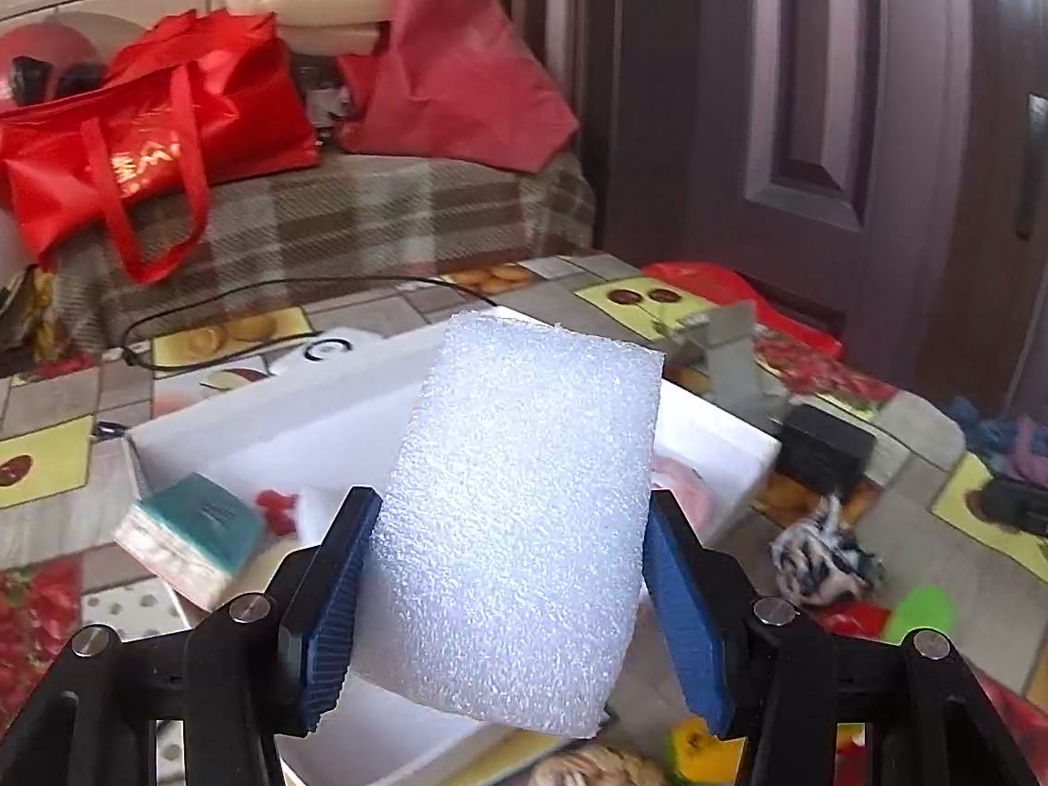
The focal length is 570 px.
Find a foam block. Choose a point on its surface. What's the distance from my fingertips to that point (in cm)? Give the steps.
Where the fingertips would meet: at (507, 515), depth ≈ 13.1 cm
Foam block: at (516, 529), depth ≈ 10.1 cm
Forward = object depth - fingertip depth = 10.1 - 13.1 = -3.0 cm
Right of the fingertips ≈ 0.2 cm
Down from the fingertips ≈ -0.5 cm
Straight-line distance = √(forward² + right² + down²) = √((-3.0)² + 0.2² + (-0.5)²) = 3.0 cm
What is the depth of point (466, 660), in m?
0.09
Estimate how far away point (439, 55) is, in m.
0.62
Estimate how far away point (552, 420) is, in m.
0.12
